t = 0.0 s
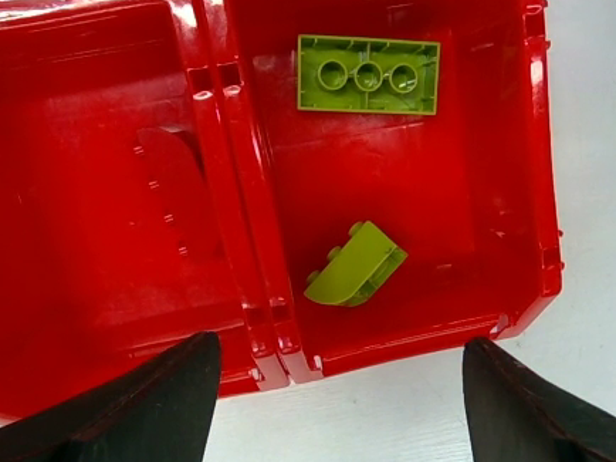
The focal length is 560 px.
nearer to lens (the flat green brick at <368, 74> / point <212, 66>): Point <212, 66>
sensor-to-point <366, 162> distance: 28 centimetres
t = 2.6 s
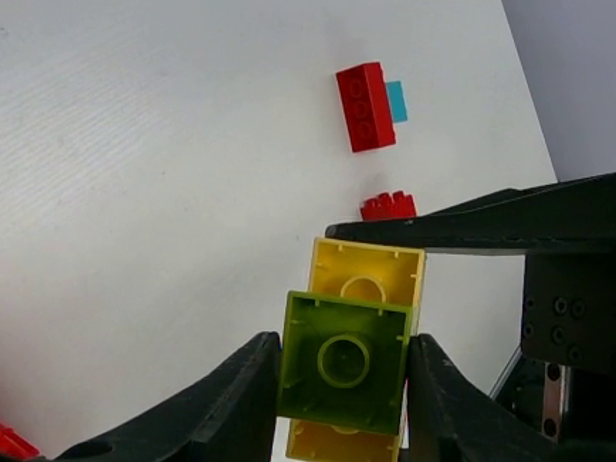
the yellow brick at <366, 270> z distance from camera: 16 centimetres
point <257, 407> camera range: 11 centimetres
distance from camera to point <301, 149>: 42 centimetres
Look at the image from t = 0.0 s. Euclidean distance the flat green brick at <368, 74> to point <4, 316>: 19 centimetres
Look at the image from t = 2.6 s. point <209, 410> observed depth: 9 centimetres
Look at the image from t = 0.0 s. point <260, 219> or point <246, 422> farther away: Point <246, 422>
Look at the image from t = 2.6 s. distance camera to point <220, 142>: 37 centimetres
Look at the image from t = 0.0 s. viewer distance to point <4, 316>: 24 centimetres
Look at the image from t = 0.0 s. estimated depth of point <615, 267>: 30 centimetres
